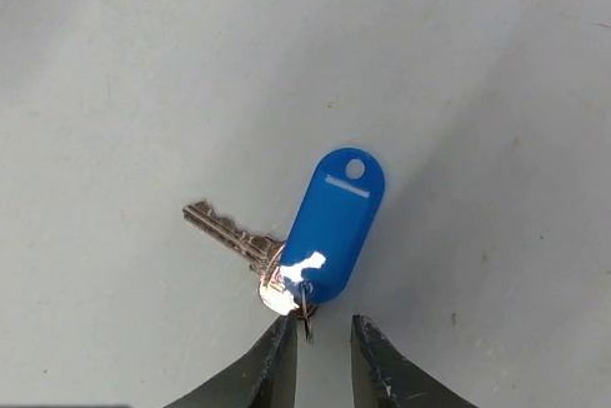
Q: Tell me whether the jaws would still fall short of the blue key @ (344,193) once pushed 2 inches along their axis. Reply YES or NO.
A: NO
